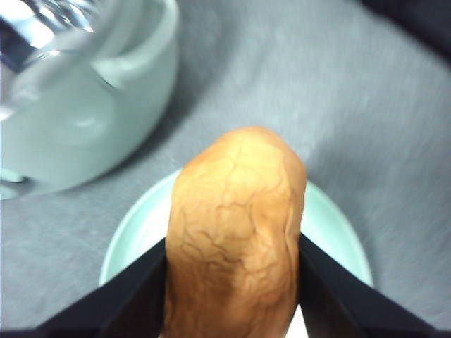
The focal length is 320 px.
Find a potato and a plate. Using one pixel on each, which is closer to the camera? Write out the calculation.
Potato: at (234, 230), depth ≈ 9.0 cm
Plate: at (143, 227), depth ≈ 26.9 cm
Depths: 9.0 < 26.9
Closer: potato
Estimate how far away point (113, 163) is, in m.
0.272
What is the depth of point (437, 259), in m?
0.248
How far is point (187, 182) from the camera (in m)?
0.102
